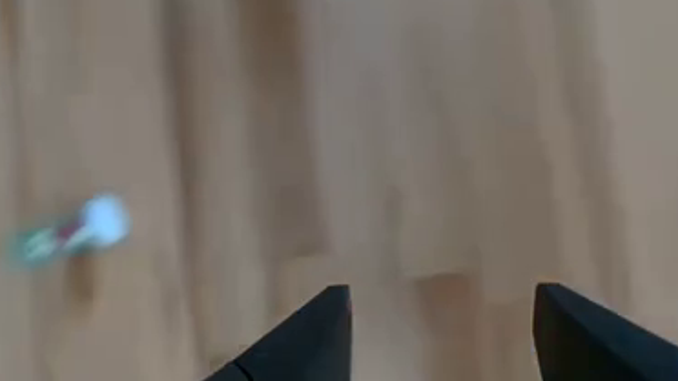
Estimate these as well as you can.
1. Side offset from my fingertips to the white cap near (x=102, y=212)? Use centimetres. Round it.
18 to the left
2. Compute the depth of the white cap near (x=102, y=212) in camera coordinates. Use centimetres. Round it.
33
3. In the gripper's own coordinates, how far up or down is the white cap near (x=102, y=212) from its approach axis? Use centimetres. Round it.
6 down
